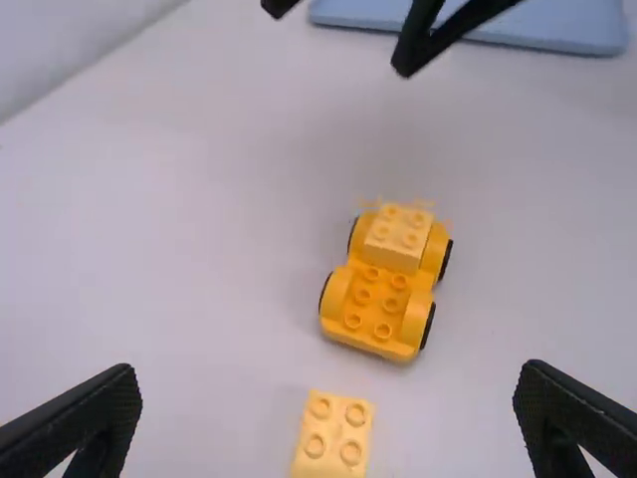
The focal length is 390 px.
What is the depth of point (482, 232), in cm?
26.3
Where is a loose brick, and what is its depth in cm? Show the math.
Position in the image: (332, 439)
Opposite edges: (300, 433), (368, 446)
Size in pixels = sqrt((368 - 300)^2 + (446 - 433)^2) = 69 px
Actual size: about 3.0 cm
Depth = focal length * actual size / size in pixels = 390 * 3.0 / 69 = 17.0 cm
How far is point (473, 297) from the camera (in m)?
0.231
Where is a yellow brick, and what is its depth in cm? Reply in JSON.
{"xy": [399, 237], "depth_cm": 21.3}
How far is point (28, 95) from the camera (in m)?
0.420
